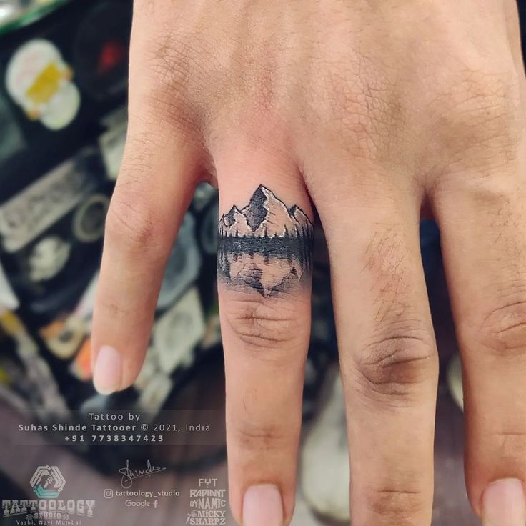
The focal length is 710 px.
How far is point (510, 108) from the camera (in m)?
0.150
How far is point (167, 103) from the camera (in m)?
0.156
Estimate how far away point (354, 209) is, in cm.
14.4
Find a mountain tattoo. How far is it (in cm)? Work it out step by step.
Location: (264, 245)
Edges: (263, 295), (267, 188)
Apparent span = √((267 − 263)² + (295 − 188)²) = 107 px
True span ≈ 2.2 cm
Depth = focal length × true span / apparent span = 710 × 2.2 / 107 = 14.6 cm
